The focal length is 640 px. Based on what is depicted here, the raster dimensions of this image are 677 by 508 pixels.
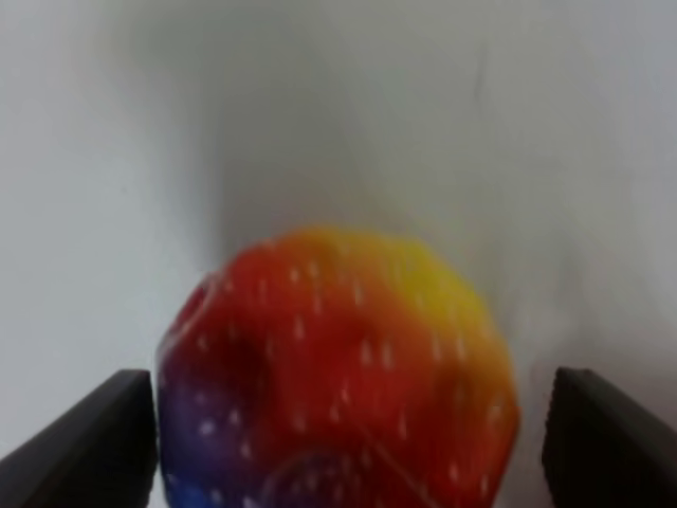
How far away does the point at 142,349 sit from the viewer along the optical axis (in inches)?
6.25

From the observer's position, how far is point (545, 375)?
0.152 metres

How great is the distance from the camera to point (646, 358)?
14.9 cm

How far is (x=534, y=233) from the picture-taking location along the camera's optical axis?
14.5 centimetres

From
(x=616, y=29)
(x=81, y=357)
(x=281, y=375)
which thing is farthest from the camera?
(x=81, y=357)

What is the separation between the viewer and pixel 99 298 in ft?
0.514

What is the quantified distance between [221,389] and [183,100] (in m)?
0.072

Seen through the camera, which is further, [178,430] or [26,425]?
[26,425]

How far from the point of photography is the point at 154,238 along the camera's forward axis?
6.01 inches

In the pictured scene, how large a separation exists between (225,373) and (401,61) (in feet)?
0.254

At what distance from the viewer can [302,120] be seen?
0.473 feet

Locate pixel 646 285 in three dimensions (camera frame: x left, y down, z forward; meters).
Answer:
(-0.068, 0.007, 0.146)

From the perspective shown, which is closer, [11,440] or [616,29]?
[616,29]

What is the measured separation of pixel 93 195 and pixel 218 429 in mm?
74

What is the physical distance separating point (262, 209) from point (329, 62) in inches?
1.41

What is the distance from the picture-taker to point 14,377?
0.163m

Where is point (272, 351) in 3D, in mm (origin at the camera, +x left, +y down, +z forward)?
(11, 16, 105)

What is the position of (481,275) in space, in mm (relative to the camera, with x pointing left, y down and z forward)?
(-32, 5, 148)

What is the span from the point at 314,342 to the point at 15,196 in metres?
0.091

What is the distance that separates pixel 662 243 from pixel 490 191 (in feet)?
0.129

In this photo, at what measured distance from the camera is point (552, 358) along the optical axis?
15.1 cm

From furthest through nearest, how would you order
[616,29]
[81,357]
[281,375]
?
1. [81,357]
2. [616,29]
3. [281,375]

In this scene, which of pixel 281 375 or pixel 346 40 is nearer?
pixel 281 375
